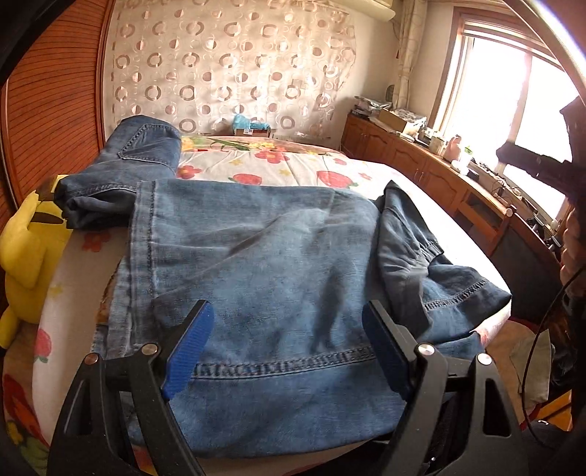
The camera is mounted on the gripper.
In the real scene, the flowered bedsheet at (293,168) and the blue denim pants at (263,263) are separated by 0.27 m, point to point.
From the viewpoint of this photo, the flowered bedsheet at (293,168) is 0.39 m away.
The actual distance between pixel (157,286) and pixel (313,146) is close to 1.53 m.
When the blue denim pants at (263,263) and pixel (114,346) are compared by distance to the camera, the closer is pixel (114,346).
